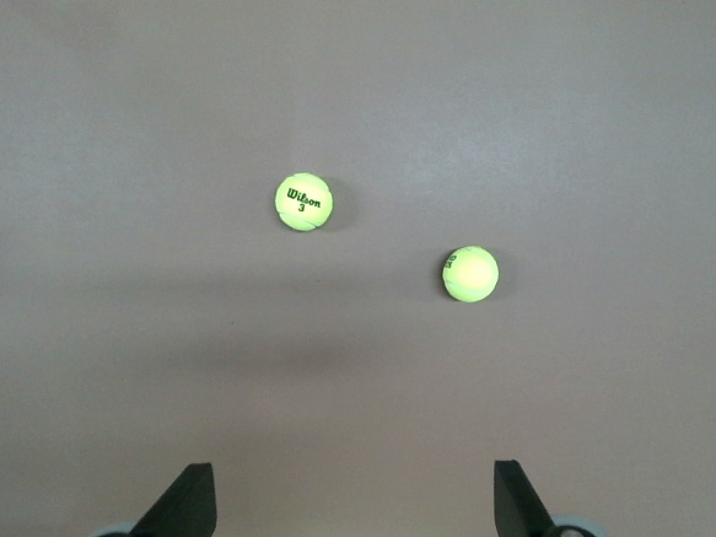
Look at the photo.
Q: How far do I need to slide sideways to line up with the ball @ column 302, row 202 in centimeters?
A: left by 8.2cm
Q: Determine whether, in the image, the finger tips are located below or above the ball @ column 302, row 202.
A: below
